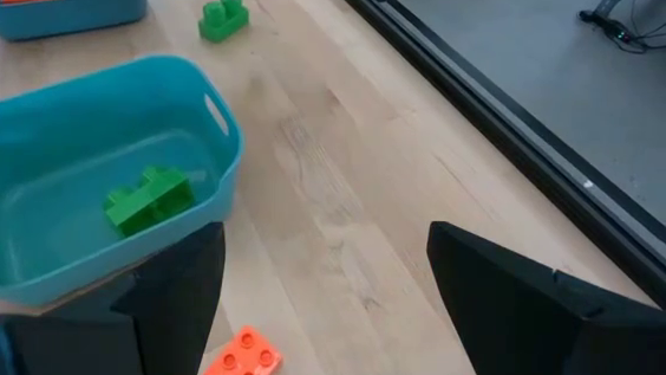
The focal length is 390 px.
In a depth map where nearer surfaces are rendered brighter, which of the small orange studded plastic brick located at x=249, y=359 or the green block located at x=226, y=13 would appear darker?

the green block

If a sensor reports each object's distance from the lens in meters, which reading would be higher, the small orange studded plastic brick located at x=249, y=359 or the green block located at x=226, y=13?

the green block

